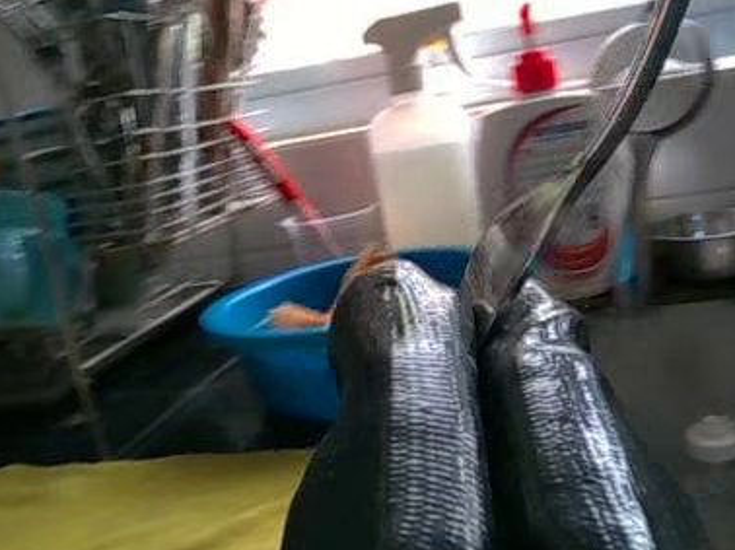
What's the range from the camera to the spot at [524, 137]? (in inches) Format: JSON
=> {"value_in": 19.0}
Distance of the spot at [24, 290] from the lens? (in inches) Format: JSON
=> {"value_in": 17.3}
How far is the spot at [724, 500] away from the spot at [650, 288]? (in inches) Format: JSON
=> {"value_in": 5.2}
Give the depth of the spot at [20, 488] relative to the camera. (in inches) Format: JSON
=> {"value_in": 15.0}
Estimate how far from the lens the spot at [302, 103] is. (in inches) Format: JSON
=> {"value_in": 25.2}
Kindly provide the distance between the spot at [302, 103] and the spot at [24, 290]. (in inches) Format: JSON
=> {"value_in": 11.1}
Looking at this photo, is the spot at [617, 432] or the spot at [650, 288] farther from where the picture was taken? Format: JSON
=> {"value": "spot at [650, 288]"}
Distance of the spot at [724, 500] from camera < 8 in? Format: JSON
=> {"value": false}
